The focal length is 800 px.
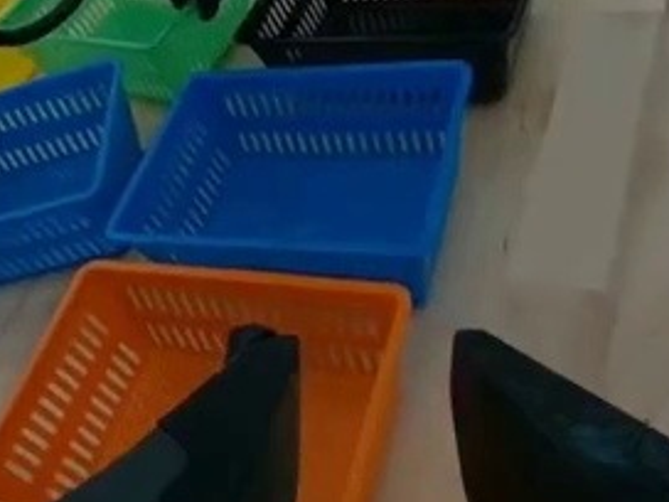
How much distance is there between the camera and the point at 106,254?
0.43m

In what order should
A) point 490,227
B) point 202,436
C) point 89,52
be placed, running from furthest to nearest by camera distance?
point 89,52 → point 490,227 → point 202,436

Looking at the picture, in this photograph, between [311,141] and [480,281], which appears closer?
[480,281]

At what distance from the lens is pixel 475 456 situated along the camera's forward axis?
95 mm

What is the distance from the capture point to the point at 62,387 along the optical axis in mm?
333

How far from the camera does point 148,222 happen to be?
1.262 ft

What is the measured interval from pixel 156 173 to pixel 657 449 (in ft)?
1.13

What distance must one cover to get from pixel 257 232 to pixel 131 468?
34.8 centimetres

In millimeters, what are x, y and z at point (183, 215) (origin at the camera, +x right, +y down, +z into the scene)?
(-78, -18, 409)

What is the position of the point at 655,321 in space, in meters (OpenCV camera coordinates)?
(0.131, 0.029, 0.331)

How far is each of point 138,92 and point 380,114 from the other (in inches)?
7.33

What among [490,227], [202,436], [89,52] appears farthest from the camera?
[89,52]

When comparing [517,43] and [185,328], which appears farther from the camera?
[517,43]

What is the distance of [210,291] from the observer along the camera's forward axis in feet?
1.09

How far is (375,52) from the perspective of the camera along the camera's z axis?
41.9cm

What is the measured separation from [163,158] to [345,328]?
0.459ft

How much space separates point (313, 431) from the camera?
0.33 metres

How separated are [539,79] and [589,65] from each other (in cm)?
2.8

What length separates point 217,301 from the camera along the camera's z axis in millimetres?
336

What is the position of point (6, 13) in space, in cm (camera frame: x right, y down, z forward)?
(-23.6, -17.0, 56.0)

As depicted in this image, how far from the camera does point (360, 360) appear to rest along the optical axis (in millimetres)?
333

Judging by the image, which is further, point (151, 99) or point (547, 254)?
point (151, 99)

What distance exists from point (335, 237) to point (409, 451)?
0.392 ft
